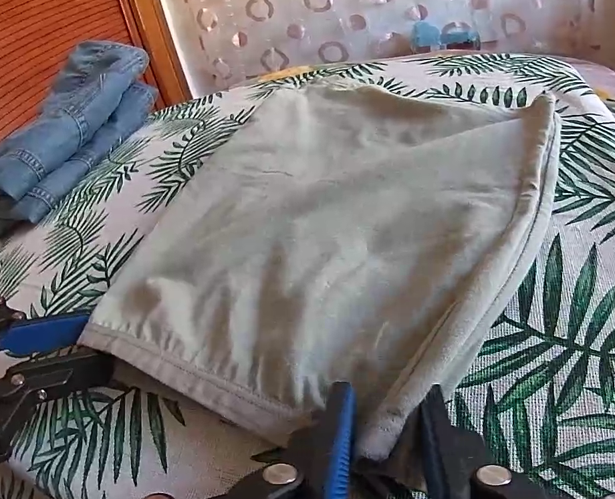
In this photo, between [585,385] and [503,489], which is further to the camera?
[585,385]

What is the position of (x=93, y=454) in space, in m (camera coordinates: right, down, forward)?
(-0.092, 0.079, 0.140)

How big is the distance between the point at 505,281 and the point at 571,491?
0.258 ft

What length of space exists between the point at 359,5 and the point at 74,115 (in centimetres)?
183.9

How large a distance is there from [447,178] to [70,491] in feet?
0.71

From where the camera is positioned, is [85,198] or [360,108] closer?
[360,108]

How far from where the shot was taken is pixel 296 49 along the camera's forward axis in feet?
6.70

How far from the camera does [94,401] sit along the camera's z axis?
0.16m

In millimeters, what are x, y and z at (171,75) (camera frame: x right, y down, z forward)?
(-814, -1006, 2179)

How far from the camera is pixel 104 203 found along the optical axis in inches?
13.04

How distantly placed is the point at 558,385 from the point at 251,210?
15.2 cm

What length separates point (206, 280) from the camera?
0.17 metres

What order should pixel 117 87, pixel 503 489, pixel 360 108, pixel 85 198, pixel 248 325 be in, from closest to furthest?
1. pixel 503 489
2. pixel 248 325
3. pixel 360 108
4. pixel 85 198
5. pixel 117 87

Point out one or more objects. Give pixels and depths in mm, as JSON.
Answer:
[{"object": "pants", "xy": [336, 238], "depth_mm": 176}]

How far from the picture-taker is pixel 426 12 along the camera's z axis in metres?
1.74

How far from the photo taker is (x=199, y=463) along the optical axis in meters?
0.13

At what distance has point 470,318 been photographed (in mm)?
127

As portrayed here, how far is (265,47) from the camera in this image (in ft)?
6.80
